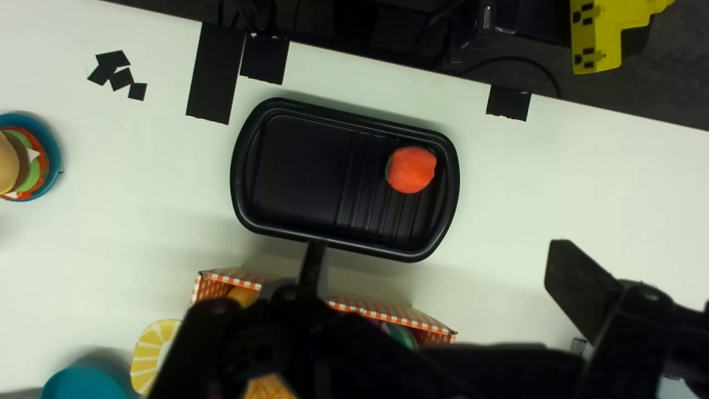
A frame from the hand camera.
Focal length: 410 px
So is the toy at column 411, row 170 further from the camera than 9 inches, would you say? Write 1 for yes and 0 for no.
1
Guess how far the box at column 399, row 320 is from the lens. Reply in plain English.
About 15.7 inches.
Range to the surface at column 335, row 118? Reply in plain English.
The surface at column 335, row 118 sits about 17.7 inches away.
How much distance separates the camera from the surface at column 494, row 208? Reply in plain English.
It's about 19.5 inches away.
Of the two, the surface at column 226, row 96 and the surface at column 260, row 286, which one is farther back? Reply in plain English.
The surface at column 226, row 96 is deeper.
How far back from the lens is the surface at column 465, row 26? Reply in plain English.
Depth: 16.7 inches.
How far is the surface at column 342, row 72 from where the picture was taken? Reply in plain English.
Depth: 18.5 inches.
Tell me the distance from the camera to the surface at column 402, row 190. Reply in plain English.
That's 17.6 inches.
